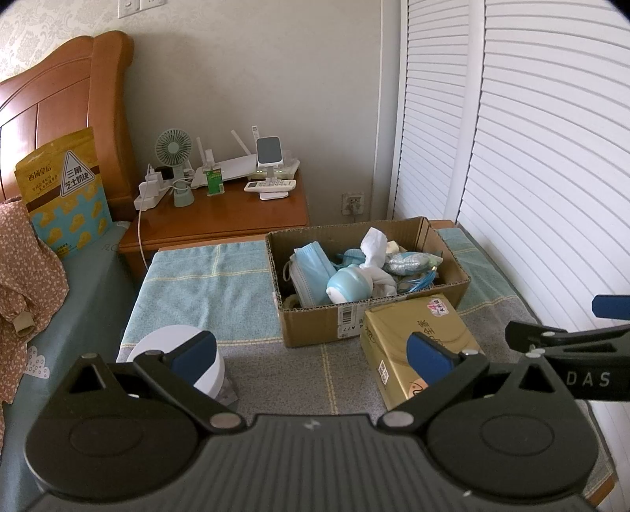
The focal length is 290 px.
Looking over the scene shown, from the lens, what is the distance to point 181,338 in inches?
9.88

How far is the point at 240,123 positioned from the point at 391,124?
1.634ft

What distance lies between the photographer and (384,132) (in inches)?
35.66

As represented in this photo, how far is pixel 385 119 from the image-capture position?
876mm

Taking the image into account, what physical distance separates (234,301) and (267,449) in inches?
13.72

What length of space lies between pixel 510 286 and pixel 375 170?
71.3 centimetres

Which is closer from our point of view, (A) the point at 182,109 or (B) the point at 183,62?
(B) the point at 183,62

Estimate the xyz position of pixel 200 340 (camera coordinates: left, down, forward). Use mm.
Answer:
(46, 31, 112)

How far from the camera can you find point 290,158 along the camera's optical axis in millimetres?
878

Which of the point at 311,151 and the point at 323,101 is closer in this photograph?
the point at 323,101

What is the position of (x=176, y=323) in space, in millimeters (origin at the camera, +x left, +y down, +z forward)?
(177, 77, 353)

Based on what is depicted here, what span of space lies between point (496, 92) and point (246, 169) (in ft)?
2.261

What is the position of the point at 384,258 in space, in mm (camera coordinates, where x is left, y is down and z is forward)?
(-88, -7, 349)

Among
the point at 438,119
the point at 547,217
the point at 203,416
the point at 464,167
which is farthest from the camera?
the point at 438,119

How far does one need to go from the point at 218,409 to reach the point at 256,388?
0.796ft

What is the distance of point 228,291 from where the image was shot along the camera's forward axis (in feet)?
1.308

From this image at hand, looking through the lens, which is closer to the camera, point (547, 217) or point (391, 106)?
point (547, 217)

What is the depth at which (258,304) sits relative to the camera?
380 millimetres

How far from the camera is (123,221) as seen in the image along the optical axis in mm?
735

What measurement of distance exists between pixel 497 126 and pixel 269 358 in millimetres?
496

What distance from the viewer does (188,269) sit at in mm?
438

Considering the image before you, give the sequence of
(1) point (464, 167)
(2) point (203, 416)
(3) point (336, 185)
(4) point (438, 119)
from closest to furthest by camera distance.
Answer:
(2) point (203, 416) → (1) point (464, 167) → (4) point (438, 119) → (3) point (336, 185)

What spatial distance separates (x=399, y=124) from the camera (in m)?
0.849
